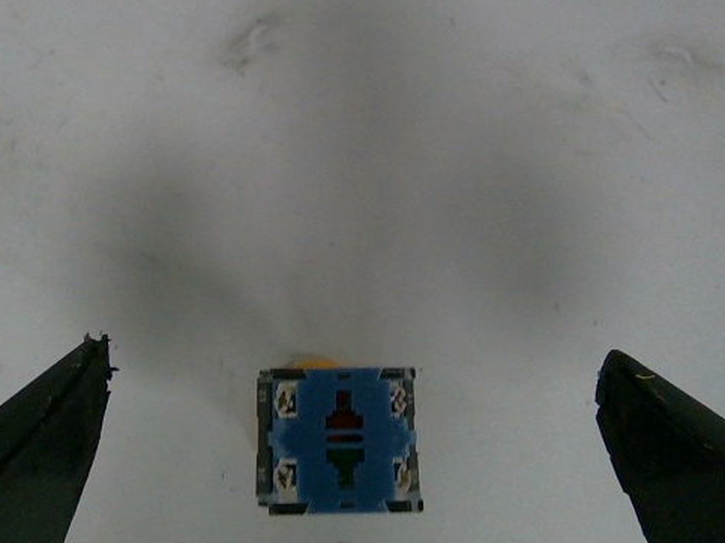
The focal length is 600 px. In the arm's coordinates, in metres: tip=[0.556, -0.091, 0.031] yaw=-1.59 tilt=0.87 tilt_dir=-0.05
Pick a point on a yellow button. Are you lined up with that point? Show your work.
Yellow button: pixel (339, 438)
Going straight down, the gripper lands at: (327, 363)
Gap right in the picture ≈ 0.002 m
Gap up in the picture ≈ -0.015 m
Picture right, in the arm's axes = (cos(yaw), sin(yaw)) = (cos(-1.59), sin(-1.59)) = (-0.019, -1.000)
Picture up, in the arm's axes = (-sin(yaw), cos(yaw)) = (1.000, -0.019)
Move = gap right × picture right + gap up × picture up = 0.002 × (-0.019, -1.000) + (-0.015) × (1.000, -0.019) = (-0.015, -0.002) m
Goal = tip + move = (0.556, -0.091) + (-0.015, -0.002) = (0.541, -0.093) m
Distance to move = √((-0.015)² + (-0.002)²) = 0.015 m
Lined up (within 0.02 m)? 0.015 < 0.02, so yes
